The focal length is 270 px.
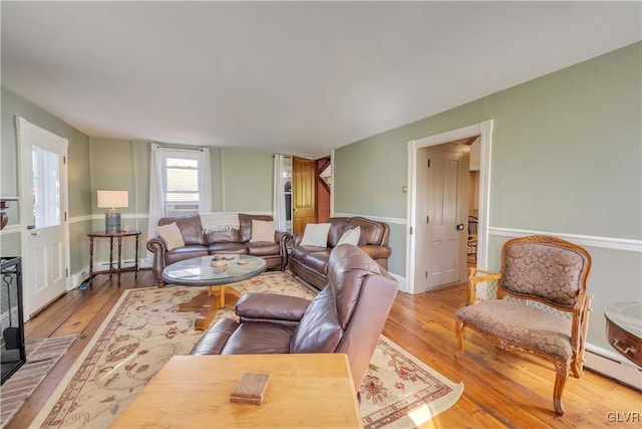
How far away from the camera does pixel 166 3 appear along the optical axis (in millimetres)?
1425

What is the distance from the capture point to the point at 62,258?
11.4ft

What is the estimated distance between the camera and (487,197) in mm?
2697

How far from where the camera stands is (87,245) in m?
4.32

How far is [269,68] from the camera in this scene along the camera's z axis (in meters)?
2.13

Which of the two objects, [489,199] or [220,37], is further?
[489,199]

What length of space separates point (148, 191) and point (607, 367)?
6265 millimetres

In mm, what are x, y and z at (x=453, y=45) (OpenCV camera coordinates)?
(896, -1136, 1806)

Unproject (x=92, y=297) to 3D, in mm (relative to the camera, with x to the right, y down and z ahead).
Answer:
(-2864, 1045, 3361)

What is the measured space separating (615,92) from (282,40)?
92.4 inches

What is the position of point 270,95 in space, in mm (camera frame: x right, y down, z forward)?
(-508, -1188, 2688)

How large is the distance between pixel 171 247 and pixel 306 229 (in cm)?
207

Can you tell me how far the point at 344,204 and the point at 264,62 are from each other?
334 centimetres

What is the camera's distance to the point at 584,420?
1.54 meters

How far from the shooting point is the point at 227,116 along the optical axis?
10.9 feet

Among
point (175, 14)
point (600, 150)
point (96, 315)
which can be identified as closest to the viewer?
point (175, 14)

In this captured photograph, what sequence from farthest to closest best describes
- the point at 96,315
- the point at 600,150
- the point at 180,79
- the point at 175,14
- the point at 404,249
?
1. the point at 404,249
2. the point at 96,315
3. the point at 180,79
4. the point at 600,150
5. the point at 175,14

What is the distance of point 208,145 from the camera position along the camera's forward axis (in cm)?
515

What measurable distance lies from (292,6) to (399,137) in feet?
8.74

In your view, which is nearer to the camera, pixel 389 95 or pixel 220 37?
pixel 220 37

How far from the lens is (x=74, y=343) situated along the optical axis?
7.50 feet

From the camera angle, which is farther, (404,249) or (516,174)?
(404,249)

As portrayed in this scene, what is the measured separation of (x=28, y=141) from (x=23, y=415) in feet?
8.66
